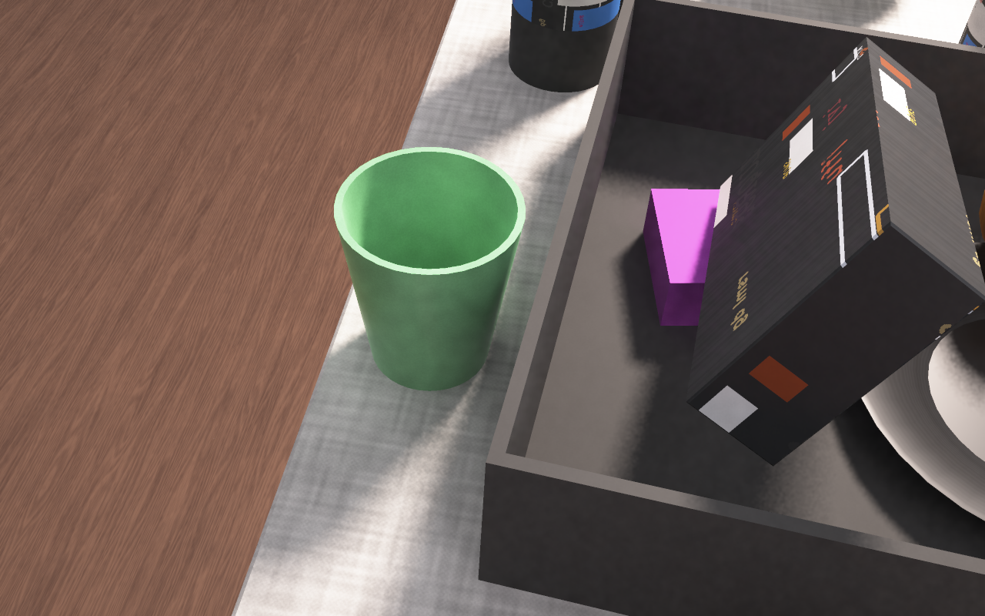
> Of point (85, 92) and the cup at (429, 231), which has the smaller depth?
The cup at (429, 231)
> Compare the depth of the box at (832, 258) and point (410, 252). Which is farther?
Point (410, 252)
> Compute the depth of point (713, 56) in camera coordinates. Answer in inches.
21.9 inches
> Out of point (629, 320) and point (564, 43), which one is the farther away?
Point (564, 43)
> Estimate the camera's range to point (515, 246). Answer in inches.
16.2 inches
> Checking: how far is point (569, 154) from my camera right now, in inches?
22.6 inches
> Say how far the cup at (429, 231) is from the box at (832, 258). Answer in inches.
7.4 inches
